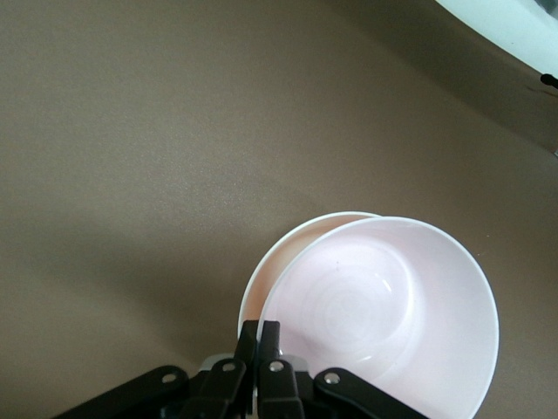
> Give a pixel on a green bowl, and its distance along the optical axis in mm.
I don't see any green bowl in this image.
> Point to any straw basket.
I can't see the straw basket here.
> Find a pink bowl and give the pixel.
(384, 305)
